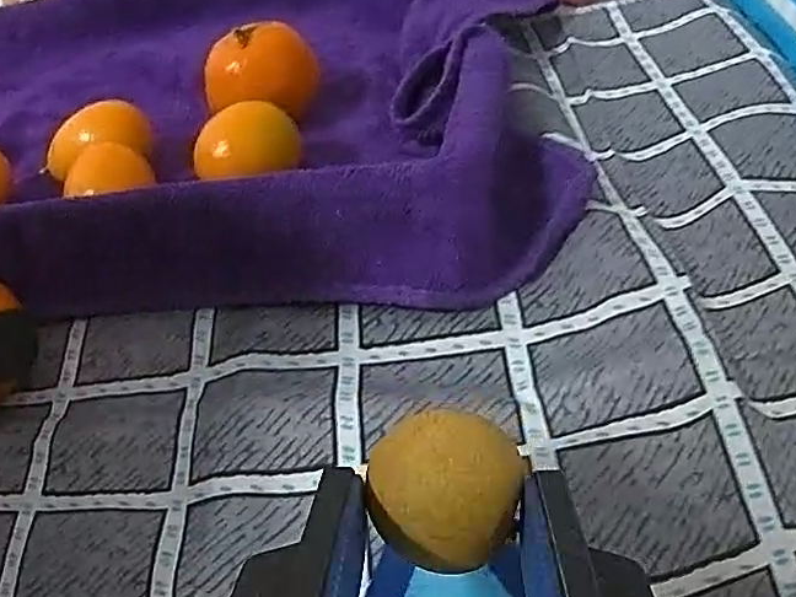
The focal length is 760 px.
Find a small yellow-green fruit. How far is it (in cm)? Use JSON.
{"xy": [445, 474], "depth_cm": 11.3}
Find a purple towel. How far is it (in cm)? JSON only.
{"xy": [425, 198], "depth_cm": 18.9}
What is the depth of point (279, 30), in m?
0.255
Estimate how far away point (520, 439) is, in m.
0.167
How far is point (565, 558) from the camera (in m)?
0.092
